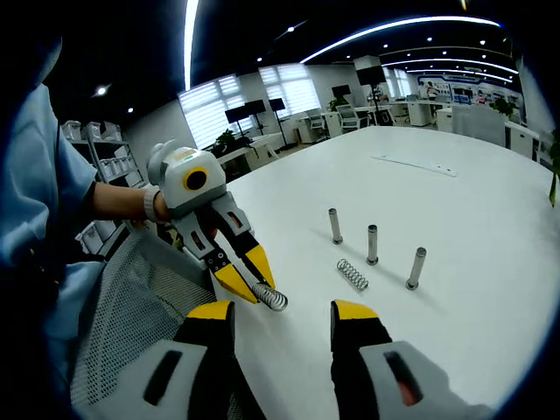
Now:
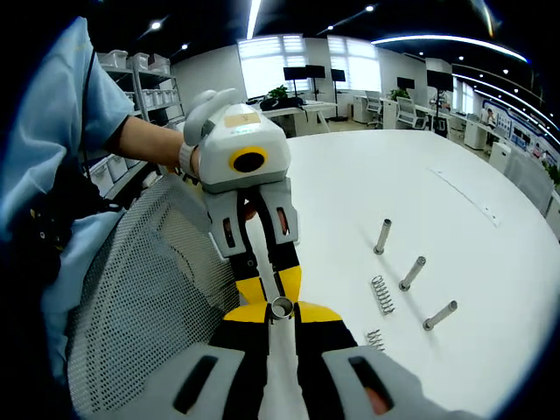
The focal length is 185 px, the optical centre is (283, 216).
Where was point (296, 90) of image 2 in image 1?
[241, 130]
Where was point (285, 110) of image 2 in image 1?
[235, 153]
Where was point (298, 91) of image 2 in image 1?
[244, 131]
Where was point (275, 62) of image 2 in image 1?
[216, 108]
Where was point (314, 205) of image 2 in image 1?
[271, 224]
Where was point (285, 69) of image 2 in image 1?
[227, 112]
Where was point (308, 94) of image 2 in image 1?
[253, 131]
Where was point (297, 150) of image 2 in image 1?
[249, 182]
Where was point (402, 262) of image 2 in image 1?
[361, 241]
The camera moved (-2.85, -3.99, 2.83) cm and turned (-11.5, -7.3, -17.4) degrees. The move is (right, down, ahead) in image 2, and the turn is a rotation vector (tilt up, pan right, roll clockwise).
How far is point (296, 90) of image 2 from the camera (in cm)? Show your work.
Same point in image 1: (241, 130)
Lens distortion: too large to triangulate
Depth ~ 354.9 cm
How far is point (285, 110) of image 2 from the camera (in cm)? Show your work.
Same point in image 1: (235, 153)
Lens distortion: too large to triangulate
Depth ~ 186.4 cm
